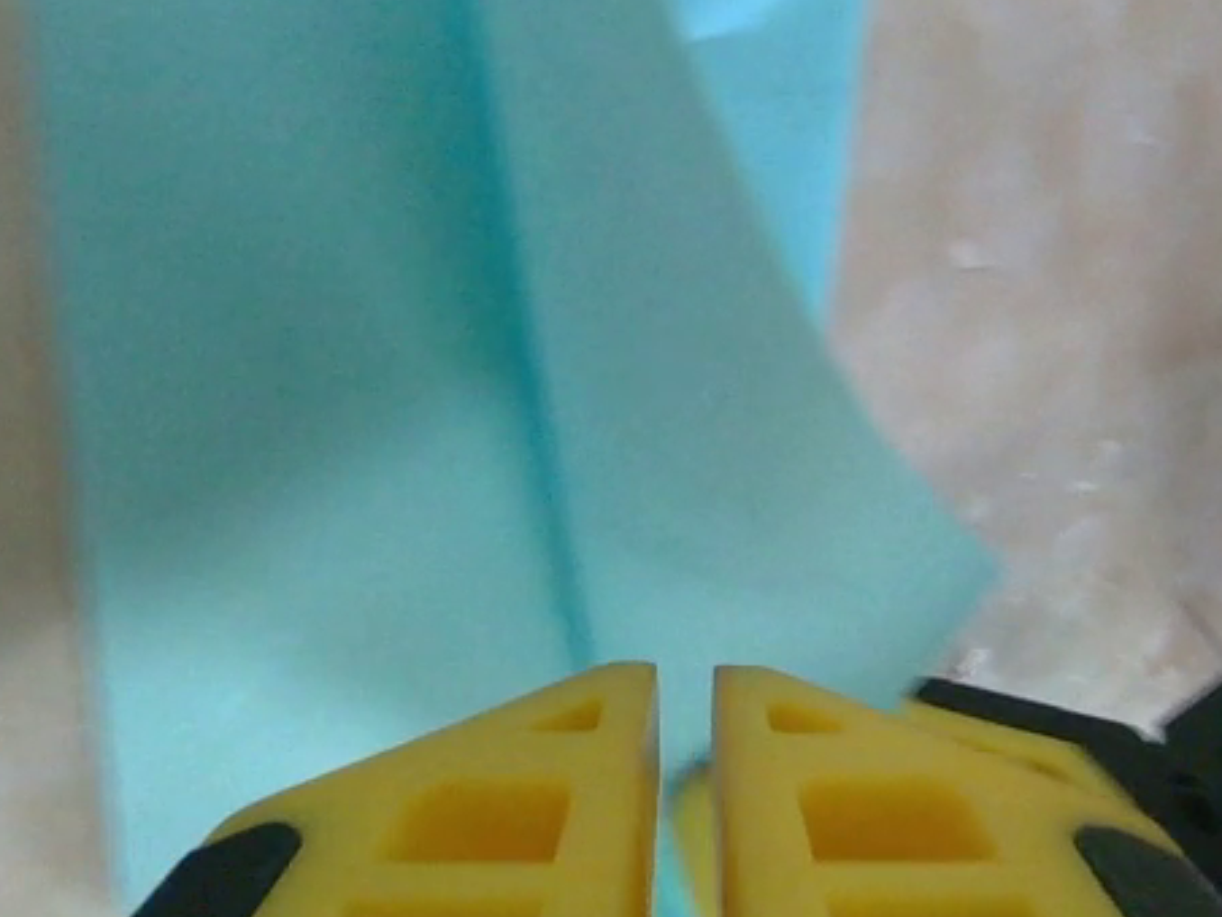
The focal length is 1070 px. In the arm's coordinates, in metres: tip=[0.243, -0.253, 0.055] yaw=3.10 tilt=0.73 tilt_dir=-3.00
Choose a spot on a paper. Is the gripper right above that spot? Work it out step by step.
Paper: at (463, 412)
Spot straight below the gripper: (442, 530)
Error right in the image: about 0.003 m
Error up in the image: about 0.014 m
Image right, in the arm's axes = (cos(yaw), sin(yaw)) = (cos(3.10), sin(3.10)) = (-0.999, 0.042)
Image up, in the arm's axes = (-sin(yaw), cos(yaw)) = (-0.042, -0.999)
Move = error right * image right + error up * image up = 0.003 * (-0.999, 0.042) + 0.014 * (-0.042, -0.999) = (-0.004, -0.014) m
Goal = tip + move = (0.243, -0.253) + (-0.004, -0.014) = (0.239, -0.267) m
Distance to move = sqrt((-0.004)^2 + (-0.014)^2) = 0.015 m
Lined up (within 0.02 m)? 0.015 < 0.02, so yes
